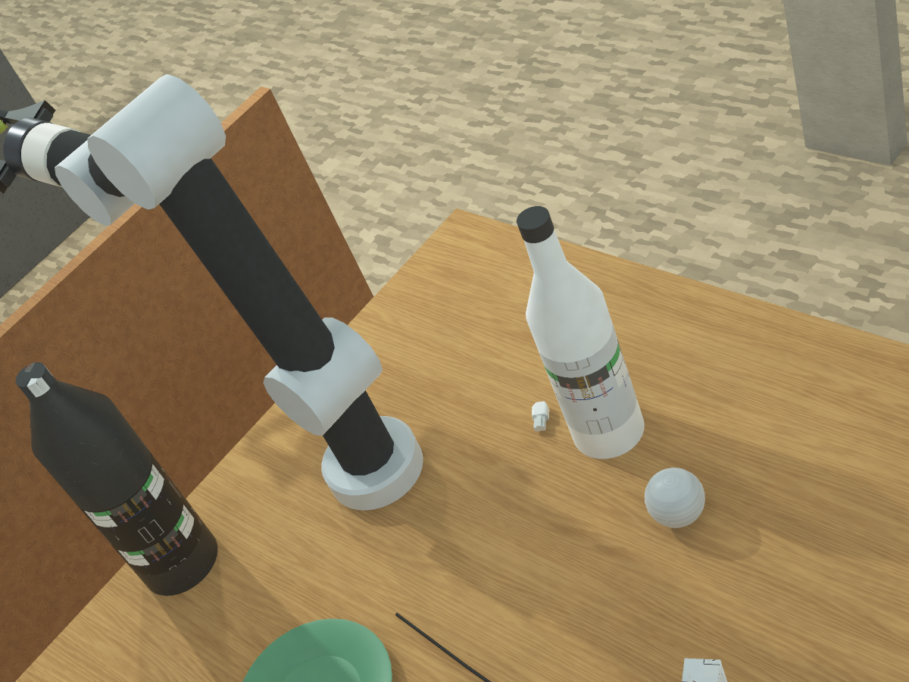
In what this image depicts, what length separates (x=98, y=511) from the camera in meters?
1.271

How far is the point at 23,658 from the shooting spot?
1752mm

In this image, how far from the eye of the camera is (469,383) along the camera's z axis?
145.4 cm

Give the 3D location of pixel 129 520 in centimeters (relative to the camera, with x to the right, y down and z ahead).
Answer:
(-32.3, 17.9, 128.6)

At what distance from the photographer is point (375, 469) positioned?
1.357 metres

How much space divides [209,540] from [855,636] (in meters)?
0.667

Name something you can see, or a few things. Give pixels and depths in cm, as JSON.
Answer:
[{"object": "ball", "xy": [674, 497], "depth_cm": 120.0}, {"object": "bottle", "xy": [117, 483], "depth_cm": 125.3}]

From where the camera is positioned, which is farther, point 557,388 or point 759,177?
point 759,177

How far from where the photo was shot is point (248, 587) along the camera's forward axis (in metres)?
1.351

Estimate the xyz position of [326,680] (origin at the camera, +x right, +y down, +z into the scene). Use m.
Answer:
(-0.122, 0.324, 1.238)

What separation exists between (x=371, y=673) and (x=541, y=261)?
0.419m

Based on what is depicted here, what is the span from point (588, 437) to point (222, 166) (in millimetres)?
728

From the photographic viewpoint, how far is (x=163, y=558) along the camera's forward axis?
1.334m

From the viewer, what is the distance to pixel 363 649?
4.067 ft

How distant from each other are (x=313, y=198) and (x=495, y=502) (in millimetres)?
735

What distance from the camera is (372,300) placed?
1.603 m

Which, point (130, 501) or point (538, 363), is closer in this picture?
point (130, 501)

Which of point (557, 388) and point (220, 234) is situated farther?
point (557, 388)
